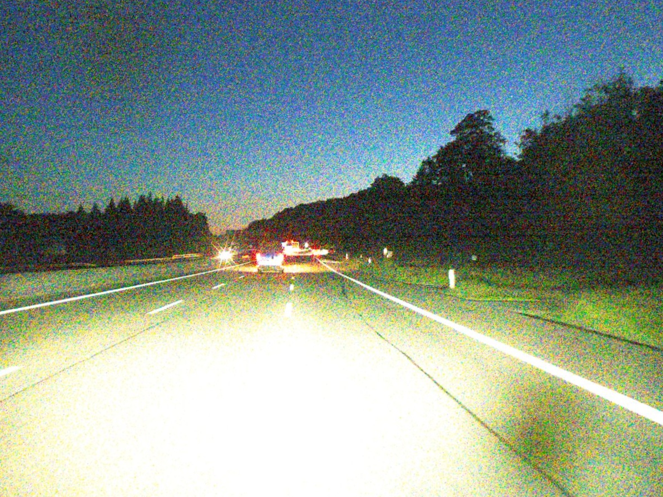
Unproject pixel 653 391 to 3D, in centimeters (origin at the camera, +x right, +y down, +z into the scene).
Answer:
(386, 164, 1091)

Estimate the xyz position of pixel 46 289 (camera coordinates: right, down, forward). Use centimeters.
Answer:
(-1076, 147, 3363)

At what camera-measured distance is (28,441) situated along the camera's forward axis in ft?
24.2

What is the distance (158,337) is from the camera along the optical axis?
16.9 m

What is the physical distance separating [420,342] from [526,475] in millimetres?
10150

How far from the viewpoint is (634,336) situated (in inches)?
739

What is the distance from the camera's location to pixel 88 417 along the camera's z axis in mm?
8457

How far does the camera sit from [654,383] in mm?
11587

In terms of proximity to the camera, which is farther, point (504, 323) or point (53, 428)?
point (504, 323)

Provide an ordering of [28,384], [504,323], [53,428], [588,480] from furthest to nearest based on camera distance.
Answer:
[504,323] > [28,384] > [53,428] > [588,480]

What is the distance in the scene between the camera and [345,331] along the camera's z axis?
1922 cm

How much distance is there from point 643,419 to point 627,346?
7.99 m

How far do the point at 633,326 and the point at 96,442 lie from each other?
15.3 metres

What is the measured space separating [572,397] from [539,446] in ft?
9.42

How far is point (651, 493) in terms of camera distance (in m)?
6.14

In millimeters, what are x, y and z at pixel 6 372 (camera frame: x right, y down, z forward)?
(-4222, 1543, 11551)

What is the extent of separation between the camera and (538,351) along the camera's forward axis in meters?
15.5

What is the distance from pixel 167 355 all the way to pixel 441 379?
4561mm

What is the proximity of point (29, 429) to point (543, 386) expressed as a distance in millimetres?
6235

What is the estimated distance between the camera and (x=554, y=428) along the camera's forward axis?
337 inches

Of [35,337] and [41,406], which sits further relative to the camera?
[35,337]

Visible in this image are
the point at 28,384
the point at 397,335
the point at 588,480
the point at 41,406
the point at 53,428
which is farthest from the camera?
the point at 397,335

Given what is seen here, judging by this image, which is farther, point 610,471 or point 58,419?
point 58,419
